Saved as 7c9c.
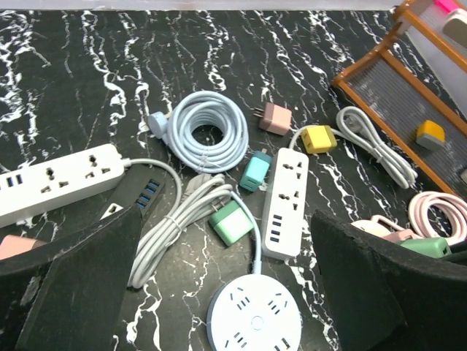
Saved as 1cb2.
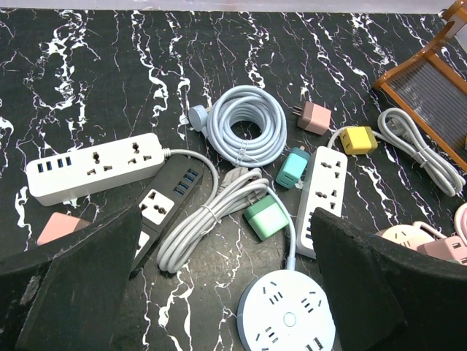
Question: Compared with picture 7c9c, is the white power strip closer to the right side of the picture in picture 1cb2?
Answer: no

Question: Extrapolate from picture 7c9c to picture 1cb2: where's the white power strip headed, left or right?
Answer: left

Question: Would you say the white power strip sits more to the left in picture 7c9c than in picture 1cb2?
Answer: no

